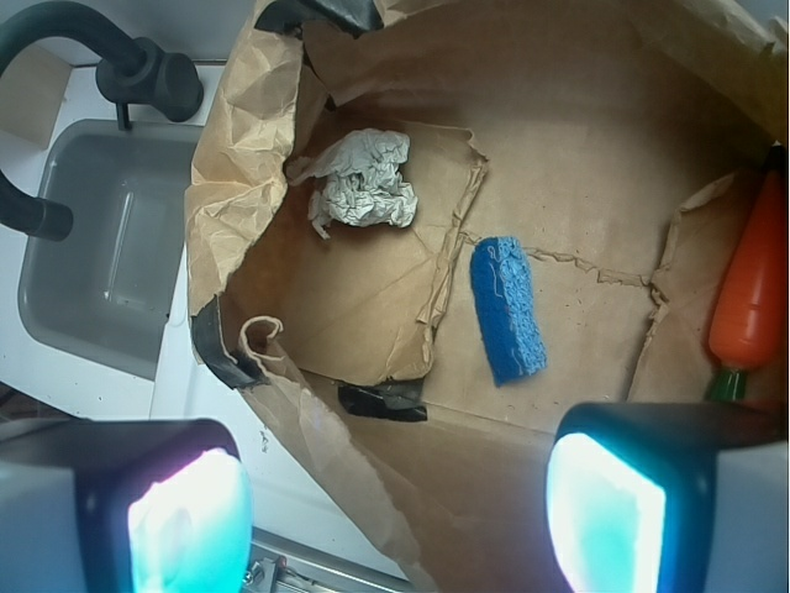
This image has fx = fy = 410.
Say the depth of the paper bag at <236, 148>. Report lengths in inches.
5.3 inches
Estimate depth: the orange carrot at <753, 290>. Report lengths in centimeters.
17.0 centimeters
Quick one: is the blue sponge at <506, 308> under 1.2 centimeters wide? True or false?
False
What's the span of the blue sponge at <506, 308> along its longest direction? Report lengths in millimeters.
68 millimeters
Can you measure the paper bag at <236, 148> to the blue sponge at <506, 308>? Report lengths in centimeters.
13.3 centimeters
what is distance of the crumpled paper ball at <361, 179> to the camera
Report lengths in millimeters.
208 millimeters
